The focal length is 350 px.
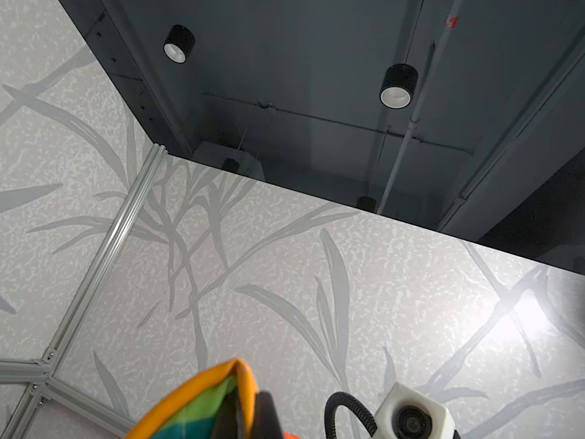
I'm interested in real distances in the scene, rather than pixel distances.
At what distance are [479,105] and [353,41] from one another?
1150 millimetres

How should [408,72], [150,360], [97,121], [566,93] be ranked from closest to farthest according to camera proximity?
1. [97,121]
2. [150,360]
3. [408,72]
4. [566,93]

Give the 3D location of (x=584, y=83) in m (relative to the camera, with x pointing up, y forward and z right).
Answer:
(0.687, 2.086, 1.550)

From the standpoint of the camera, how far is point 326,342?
736mm

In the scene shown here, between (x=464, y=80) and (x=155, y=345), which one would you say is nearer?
(x=155, y=345)

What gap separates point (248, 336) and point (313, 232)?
10.26 inches

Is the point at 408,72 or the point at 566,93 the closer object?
the point at 408,72

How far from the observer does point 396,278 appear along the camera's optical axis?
0.777 metres

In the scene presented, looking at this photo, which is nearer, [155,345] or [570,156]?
[155,345]

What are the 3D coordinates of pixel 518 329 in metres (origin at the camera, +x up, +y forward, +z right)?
(-0.195, 0.732, 0.424)

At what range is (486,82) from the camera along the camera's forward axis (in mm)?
2865

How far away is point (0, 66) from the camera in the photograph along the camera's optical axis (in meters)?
0.472

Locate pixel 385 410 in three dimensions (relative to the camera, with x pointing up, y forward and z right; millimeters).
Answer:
(-107, 222, 54)

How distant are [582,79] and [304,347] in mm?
2224

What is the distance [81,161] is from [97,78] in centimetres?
16.1

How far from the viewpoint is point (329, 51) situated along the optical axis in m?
3.015

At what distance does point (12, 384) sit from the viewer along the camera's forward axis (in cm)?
64.7

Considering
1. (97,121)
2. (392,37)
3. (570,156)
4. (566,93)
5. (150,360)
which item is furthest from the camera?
(392,37)

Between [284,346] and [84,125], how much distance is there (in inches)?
23.18

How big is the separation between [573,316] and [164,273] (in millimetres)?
834

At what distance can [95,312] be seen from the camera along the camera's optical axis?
2.536 ft

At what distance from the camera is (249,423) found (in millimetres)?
79

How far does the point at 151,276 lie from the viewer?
2.629ft
